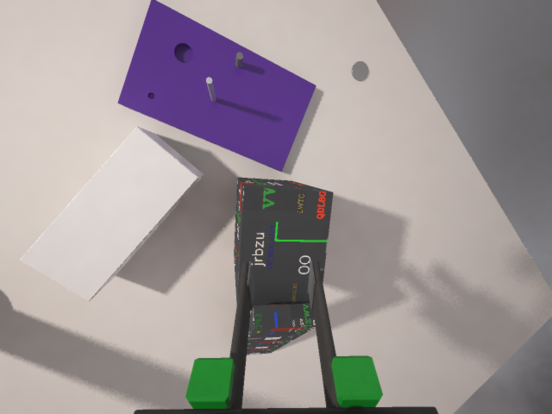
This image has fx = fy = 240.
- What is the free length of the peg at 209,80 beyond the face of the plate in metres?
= 0.065
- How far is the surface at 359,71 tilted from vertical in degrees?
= 90
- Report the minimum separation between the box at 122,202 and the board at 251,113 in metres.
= 0.015
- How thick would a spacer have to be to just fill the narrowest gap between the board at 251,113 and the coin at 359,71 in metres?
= 0.055
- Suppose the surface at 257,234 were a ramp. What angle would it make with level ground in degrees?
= 0
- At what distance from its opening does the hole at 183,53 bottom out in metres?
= 0.008
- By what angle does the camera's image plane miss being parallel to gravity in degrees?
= 75
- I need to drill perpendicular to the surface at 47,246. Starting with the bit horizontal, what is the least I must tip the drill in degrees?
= 90
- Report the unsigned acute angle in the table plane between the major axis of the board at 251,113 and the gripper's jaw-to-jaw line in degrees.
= 24
